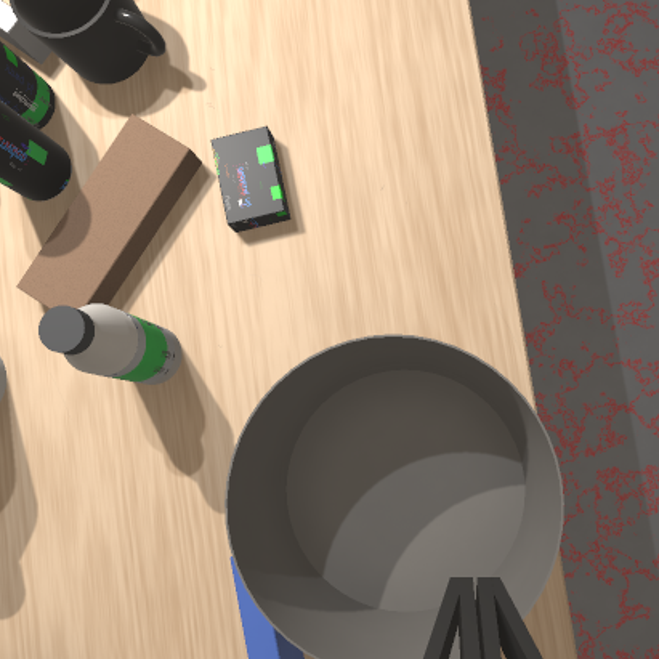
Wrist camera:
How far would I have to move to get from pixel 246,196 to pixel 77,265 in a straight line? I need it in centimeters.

14.4 cm

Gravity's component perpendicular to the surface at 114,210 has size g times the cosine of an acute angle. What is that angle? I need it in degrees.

0 deg

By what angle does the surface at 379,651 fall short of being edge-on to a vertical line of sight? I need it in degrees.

3 deg

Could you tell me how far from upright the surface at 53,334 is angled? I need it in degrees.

90 deg

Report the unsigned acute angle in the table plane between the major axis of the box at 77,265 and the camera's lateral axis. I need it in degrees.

57 deg

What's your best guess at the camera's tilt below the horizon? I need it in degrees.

77 deg

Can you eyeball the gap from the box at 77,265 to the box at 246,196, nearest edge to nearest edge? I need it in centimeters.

1.6 cm

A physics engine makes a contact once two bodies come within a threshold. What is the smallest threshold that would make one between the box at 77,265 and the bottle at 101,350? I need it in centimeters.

3.1 cm

